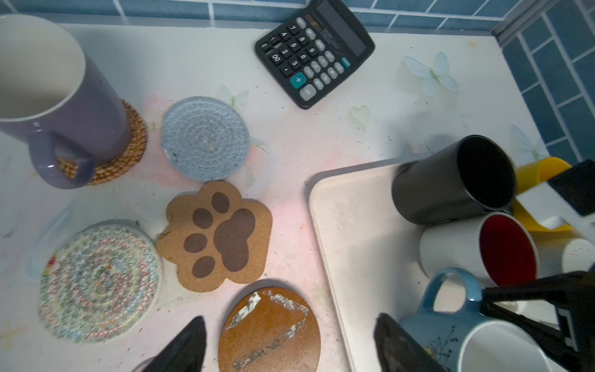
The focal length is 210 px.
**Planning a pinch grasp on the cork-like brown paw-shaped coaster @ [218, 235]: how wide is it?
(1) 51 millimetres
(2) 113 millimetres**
2

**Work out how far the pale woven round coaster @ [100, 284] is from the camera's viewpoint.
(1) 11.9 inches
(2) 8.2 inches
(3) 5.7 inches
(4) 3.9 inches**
2

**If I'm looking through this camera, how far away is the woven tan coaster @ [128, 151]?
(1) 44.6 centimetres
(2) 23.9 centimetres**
2

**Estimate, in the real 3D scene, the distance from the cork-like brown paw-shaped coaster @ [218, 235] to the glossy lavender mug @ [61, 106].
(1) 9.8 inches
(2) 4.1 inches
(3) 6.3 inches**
3

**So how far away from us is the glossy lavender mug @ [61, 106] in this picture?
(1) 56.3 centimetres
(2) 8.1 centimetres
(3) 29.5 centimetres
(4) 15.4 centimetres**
4

